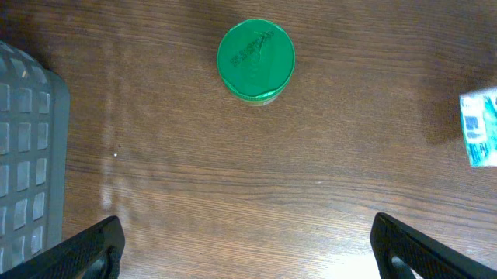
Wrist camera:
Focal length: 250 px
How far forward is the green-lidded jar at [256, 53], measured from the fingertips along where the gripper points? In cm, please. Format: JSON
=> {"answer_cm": 15.0}
